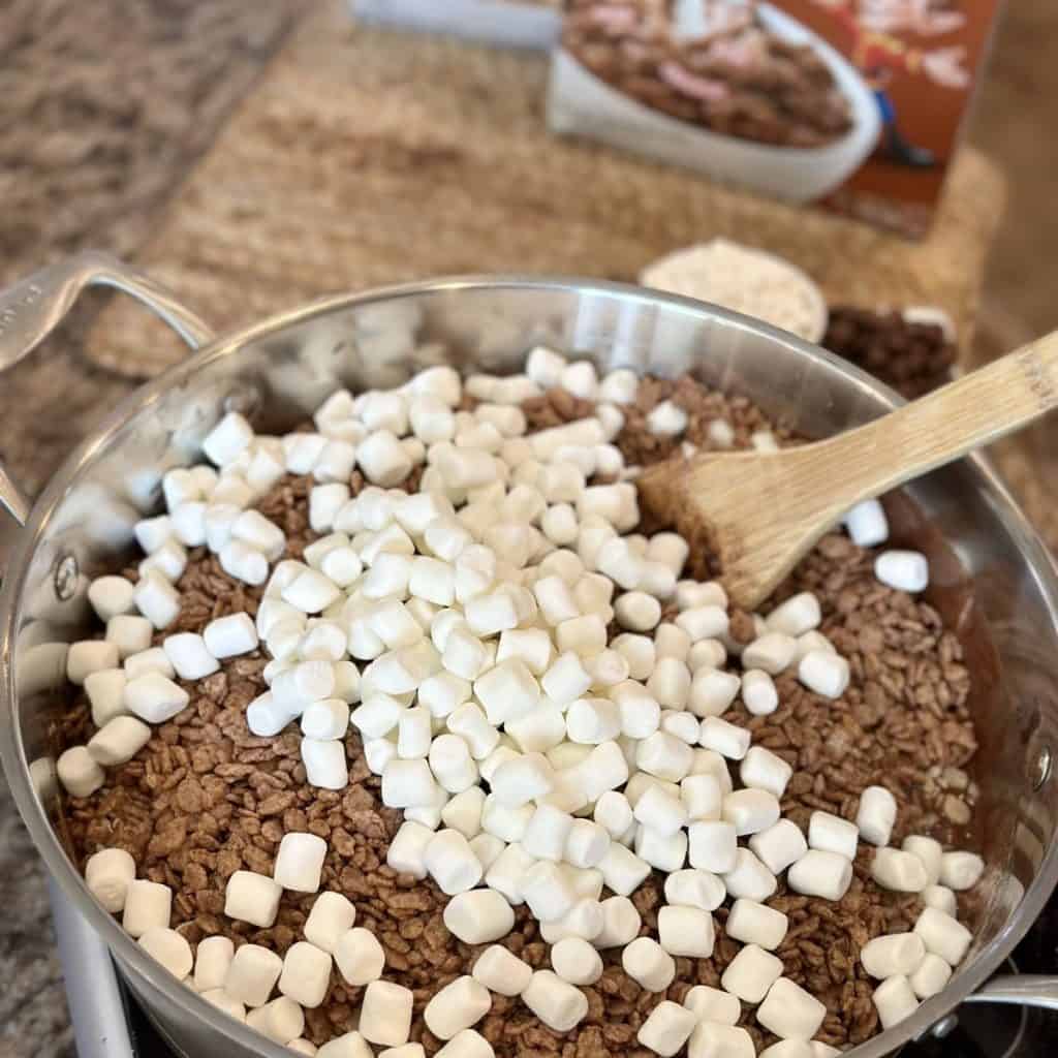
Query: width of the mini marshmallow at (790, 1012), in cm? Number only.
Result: 1.2
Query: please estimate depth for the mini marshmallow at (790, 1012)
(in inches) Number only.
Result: 16.4
